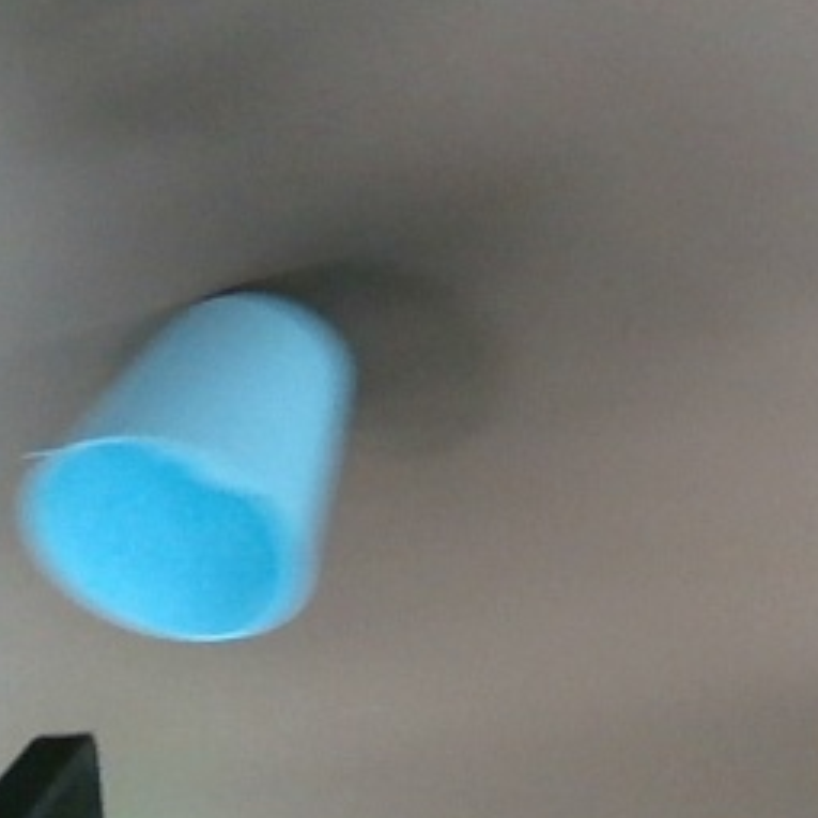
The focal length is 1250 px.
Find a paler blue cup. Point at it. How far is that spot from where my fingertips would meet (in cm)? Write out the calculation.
Where the fingertips would meet: at (474, 745), depth ≈ 16.4 cm
Paler blue cup: at (174, 514), depth ≈ 35.5 cm
Ahead = object depth − fingertip depth = 35.5 − 16.4 = 19.1 cm
Right of the fingertips ≈ -9.8 cm
Down from the fingertips ≈ 0.4 cm
Total distance = √(ahead² + right² + down²) = √(19.1² + (-9.8)² + 0.4²) = 21.5 cm
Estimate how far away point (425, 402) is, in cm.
41.4
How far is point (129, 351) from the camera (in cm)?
41.8
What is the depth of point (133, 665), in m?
0.51
